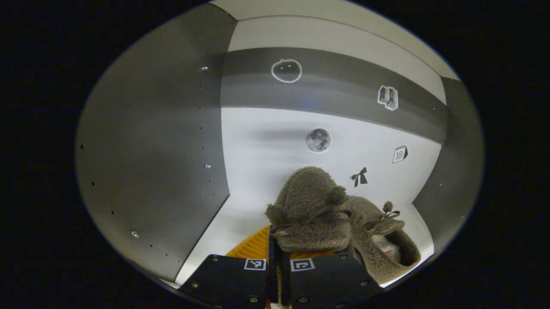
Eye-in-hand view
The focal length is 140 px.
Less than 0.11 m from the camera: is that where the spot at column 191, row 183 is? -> Nope
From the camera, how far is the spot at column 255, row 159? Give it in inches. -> The spot at column 255, row 159 is at a depth of 9.9 in.
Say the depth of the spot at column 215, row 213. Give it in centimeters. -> The spot at column 215, row 213 sits 23.8 cm from the camera.
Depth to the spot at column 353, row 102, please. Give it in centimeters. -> Seen from the camera, the spot at column 353, row 102 lies at a depth of 16.9 cm.
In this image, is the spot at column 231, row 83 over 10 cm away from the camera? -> Yep
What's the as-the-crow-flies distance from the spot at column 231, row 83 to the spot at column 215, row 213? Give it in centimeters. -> The spot at column 231, row 83 and the spot at column 215, row 213 are 28.0 cm apart.
